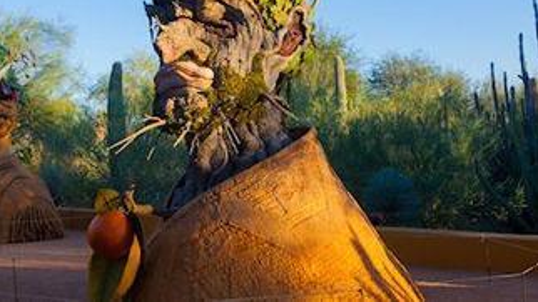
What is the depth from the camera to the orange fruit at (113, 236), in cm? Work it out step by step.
Opposite edges: (111, 209), (111, 259)
Real span across the line of sight ≈ 25.7 cm
Span in the image = 259 − 209 = 50 px
Focal length ≈ 860 px
Depth = focal length × real span ÷ span in the image = 860 × 25.7 ÷ 50 = 442.0 cm
